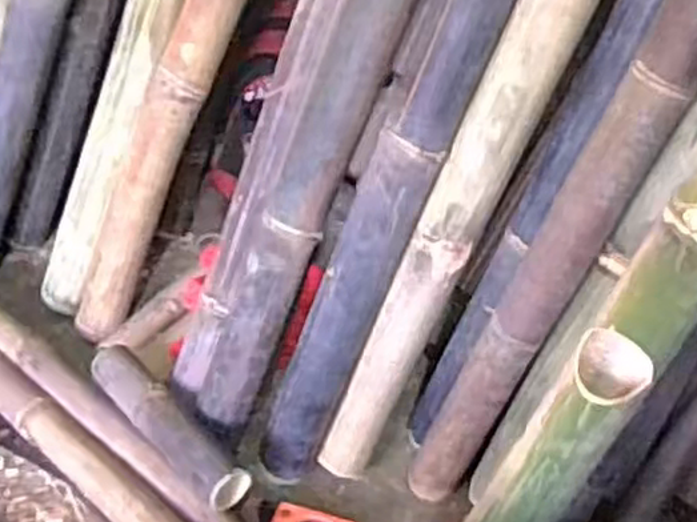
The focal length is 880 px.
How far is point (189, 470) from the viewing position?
0.960m

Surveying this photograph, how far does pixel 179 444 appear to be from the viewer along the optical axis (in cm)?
97.6

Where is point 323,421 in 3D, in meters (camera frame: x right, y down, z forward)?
(-0.029, 0.186, 1.007)

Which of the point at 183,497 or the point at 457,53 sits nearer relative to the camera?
the point at 457,53

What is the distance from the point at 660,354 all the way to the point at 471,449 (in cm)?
38.7

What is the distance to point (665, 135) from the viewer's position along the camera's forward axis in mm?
760

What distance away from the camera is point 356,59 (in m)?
0.873

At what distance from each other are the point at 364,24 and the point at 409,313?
0.295 metres

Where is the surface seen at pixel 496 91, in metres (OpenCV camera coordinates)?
(0.141, -0.158, 0.851)

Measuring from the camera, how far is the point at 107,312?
1169mm

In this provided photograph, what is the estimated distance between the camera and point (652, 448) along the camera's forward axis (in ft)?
3.193

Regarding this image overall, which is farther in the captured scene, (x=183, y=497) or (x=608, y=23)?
(x=183, y=497)

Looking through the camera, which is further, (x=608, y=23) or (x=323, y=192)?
(x=323, y=192)

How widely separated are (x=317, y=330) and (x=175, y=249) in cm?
45.4

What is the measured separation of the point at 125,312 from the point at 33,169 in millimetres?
246

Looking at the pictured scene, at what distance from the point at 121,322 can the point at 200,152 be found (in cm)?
29.9

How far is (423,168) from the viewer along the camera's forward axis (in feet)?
2.882

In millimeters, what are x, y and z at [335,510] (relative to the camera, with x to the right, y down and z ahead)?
(-16, 306, 1056)

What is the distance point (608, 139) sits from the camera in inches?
30.56

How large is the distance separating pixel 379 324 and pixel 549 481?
30.9 centimetres

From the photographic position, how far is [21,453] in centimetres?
108.4
